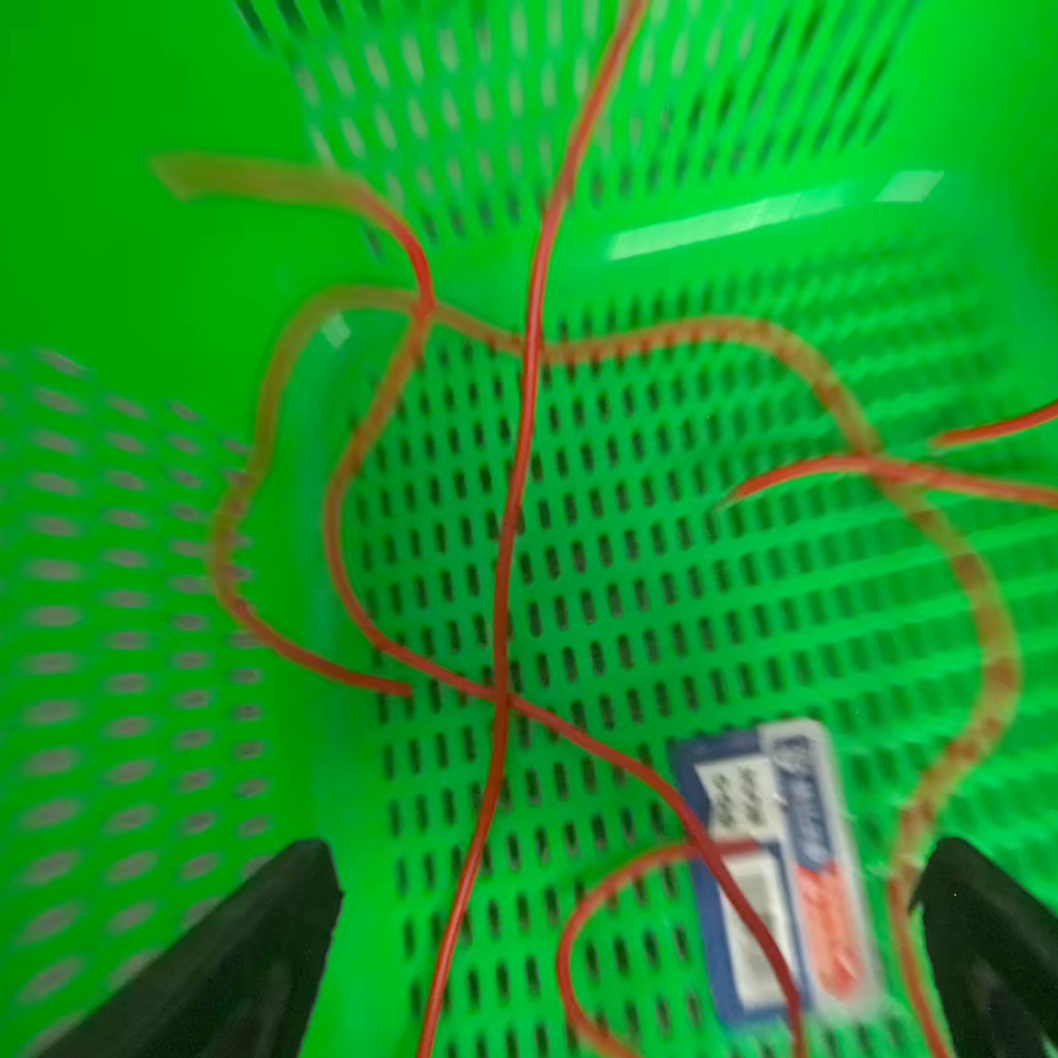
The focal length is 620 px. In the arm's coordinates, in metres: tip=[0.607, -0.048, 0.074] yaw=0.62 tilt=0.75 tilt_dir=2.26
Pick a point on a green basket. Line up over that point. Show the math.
Green basket: at (1, 240)
Where the gripper would land: (628, 831)
Offset right in the picture ≈ -0.100 m
Offset up in the picture ≈ 0.094 m
Picture right, in the arm's axes = (cos(yaw), sin(yaw)) = (cos(0.62), sin(0.62)) = (0.814, 0.581)
Picture up, in the arm's axes = (-sin(yaw), cos(yaw)) = (-0.581, 0.814)
Move = offset right × picture right + offset up × picture up = -0.100 × (0.814, 0.581) + 0.094 × (-0.581, 0.814) = (-0.136, 0.018) m
Goal = tip + move = (0.607, -0.048) + (-0.136, 0.018) = (0.471, -0.030) m
Length of the move = √((-0.136)² + 0.018²) = 0.137 m
Already lined up (within 0.02 m)? 0.137 ≥ 0.02, so no
